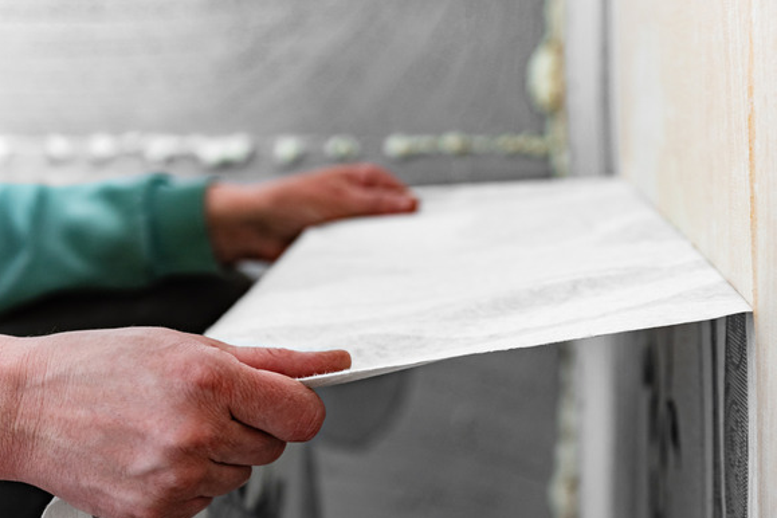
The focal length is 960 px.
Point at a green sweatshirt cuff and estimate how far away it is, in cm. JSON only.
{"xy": [180, 227], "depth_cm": 86.6}
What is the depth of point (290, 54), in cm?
95.8
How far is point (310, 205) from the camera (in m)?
0.855
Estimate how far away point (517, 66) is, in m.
0.955
